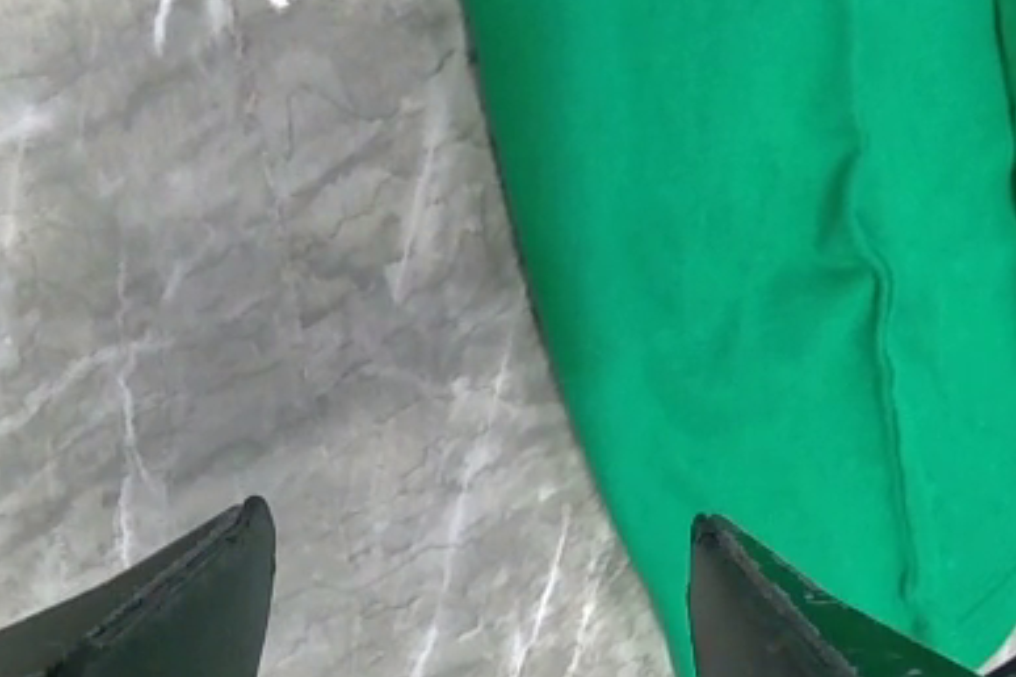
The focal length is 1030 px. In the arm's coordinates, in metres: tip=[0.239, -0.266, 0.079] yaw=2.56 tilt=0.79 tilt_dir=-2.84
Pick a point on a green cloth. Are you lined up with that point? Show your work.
Green cloth: pixel (851, 56)
Spot straight below the gripper: (307, 414)
Gap right in the image ≈ 0.132 m
Gap up in the image ≈ 0.072 m
Image right, in the arm's axes = (cos(yaw), sin(yaw)) = (cos(2.56), sin(2.56)) = (-0.836, 0.549)
Image up, in the arm's axes = (-sin(yaw), cos(yaw)) = (-0.549, -0.836)
Move = gap right · image right + gap up · image up = 0.132 · (-0.836, 0.549) + 0.072 · (-0.549, -0.836) = (-0.150, 0.012) m
Target = tip + move = (0.239, -0.266) + (-0.150, 0.012) = (0.089, -0.254) m
Length of the move = √((-0.150)² + 0.012²) = 0.150 m
Lined up (within 0.02 m)? 0.150 ≥ 0.02, so no
